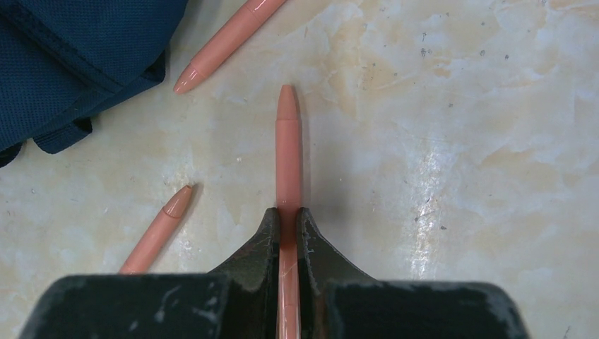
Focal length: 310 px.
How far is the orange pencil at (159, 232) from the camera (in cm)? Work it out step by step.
Physical size ≈ 1.2 cm
Edge pixels: (149, 226), (168, 238)
Size in the image = sqrt((168 - 149)^2 + (238 - 226)^2) = 22 px
Distance = focal length * physical size / size in the image = 310 * 1.2 / 22 = 16.9 cm
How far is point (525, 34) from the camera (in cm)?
13.0
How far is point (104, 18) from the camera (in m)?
0.114
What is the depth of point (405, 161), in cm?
14.3
